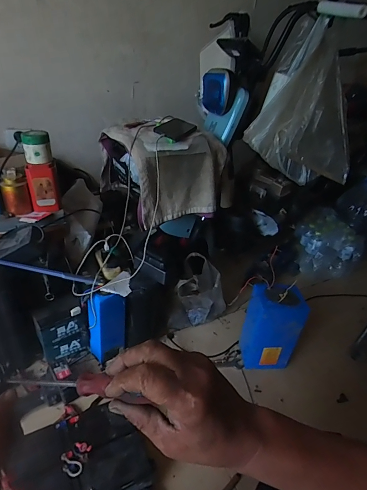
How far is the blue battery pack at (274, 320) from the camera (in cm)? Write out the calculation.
Edge pixels: (275, 284), (275, 369)
Actual size ≈ 28.3 cm
Size in the image = 369 − 284 = 85 px
Focal length ≈ 320 px
Depth = focal length × actual size ÷ size in the image = 320 × 28.3 ÷ 85 = 106.5 cm
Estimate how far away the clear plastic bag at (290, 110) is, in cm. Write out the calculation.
Edge pixels: (323, 16), (338, 183)
Actual size ≈ 48.7 cm
Size in the image = √((338 − 323)² + (183 − 16)²) = 168 px
Depth = focal length × actual size ÷ size in the image = 320 × 48.7 ÷ 168 = 92.8 cm
